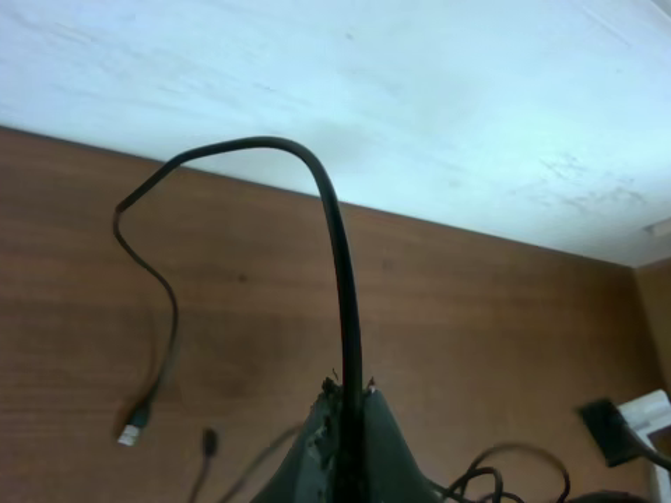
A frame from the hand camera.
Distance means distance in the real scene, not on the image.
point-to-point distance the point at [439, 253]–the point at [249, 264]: 29 cm
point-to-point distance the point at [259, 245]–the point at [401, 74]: 23 cm
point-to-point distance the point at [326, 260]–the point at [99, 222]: 24 cm
